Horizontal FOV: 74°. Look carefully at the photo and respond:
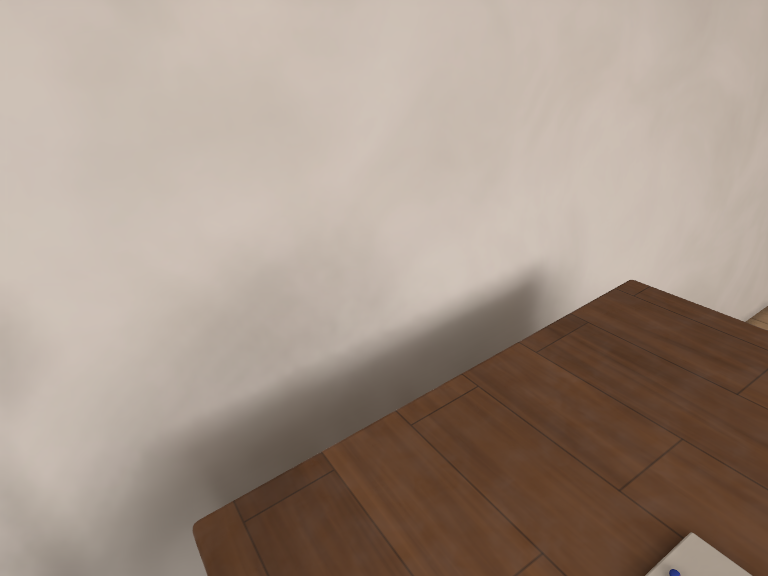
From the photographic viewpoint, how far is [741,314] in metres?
2.101

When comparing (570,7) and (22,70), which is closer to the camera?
(22,70)

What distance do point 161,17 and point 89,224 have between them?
0.289 m

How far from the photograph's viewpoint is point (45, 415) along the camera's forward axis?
76.0 centimetres

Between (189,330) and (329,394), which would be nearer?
(189,330)

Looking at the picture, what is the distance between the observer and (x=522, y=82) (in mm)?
1027

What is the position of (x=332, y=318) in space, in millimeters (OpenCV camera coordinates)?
(-99, 58, 982)

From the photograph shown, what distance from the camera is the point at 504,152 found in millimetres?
1069

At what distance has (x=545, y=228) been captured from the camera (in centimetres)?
122.9

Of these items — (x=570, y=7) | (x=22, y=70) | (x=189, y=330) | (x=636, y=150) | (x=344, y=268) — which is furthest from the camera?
(x=636, y=150)

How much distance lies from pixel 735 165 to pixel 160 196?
170.5 cm

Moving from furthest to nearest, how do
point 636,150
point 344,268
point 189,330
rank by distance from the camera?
point 636,150 > point 344,268 > point 189,330

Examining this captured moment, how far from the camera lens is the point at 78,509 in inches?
33.13

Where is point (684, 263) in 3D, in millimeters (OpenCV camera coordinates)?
(981, -80, 1675)

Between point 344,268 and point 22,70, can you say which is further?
point 344,268

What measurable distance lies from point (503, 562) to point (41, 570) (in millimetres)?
769

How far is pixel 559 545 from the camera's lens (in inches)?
22.41

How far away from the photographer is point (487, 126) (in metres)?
1.019

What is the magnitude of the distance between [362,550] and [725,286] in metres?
1.880

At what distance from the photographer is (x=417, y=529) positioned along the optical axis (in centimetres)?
60.8

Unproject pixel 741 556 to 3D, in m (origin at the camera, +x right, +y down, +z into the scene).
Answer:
(0.372, 0.280, 0.534)

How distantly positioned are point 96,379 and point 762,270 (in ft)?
7.682

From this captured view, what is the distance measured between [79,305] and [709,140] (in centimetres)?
163.5
